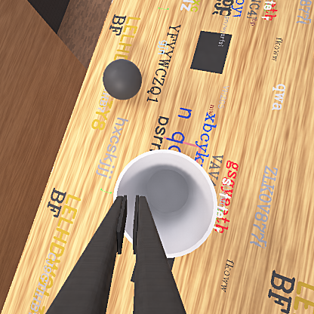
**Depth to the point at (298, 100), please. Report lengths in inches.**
About 10.2 inches

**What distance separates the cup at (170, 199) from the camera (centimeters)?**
About 26.0 centimeters

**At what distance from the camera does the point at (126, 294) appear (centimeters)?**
About 26.0 centimeters

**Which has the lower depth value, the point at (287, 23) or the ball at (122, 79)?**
The ball at (122, 79)

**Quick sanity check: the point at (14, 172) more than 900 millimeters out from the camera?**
No

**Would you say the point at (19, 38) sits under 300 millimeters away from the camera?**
No

